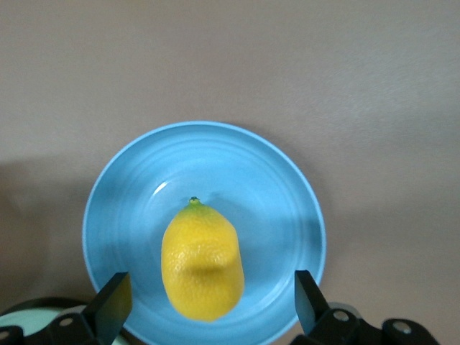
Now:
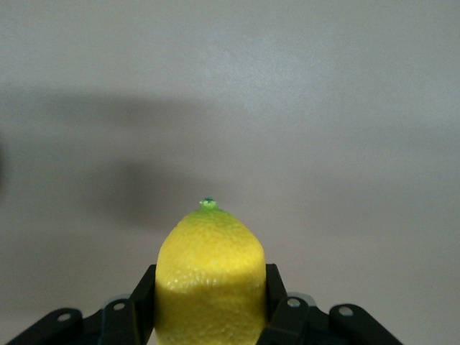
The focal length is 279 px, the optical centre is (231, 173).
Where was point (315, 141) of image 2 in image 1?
out of view
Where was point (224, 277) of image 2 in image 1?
moved
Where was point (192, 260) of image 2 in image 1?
moved
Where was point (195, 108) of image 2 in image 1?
out of view
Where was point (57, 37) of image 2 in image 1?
[406, 46]
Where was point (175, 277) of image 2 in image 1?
moved
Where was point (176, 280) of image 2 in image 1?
moved
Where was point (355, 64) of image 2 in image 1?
out of view
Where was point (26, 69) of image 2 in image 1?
[370, 97]
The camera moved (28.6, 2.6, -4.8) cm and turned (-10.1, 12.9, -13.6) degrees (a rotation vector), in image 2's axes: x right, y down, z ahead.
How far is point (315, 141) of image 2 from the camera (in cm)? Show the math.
In image 1: out of view, so can't triangulate
Depth ≈ 32.9 cm
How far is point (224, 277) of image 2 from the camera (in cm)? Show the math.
In image 1: it moved, so can't triangulate
Depth ≈ 12.3 cm
